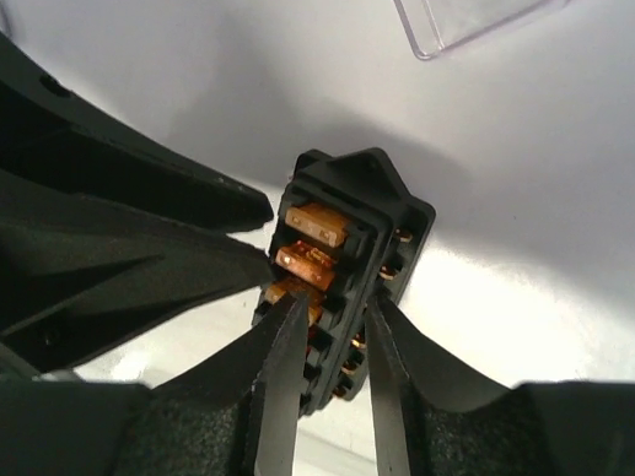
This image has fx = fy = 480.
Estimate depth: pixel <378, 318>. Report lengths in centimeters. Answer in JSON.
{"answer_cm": 11.8}
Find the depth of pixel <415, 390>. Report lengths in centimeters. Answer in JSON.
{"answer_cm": 7.2}
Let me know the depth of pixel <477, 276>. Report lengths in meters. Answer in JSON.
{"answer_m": 0.164}
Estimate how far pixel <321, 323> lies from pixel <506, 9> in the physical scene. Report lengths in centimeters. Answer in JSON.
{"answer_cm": 10.9}
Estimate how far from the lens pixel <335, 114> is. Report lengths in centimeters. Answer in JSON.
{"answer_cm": 17.2}
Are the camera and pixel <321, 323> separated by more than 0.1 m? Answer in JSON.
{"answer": true}
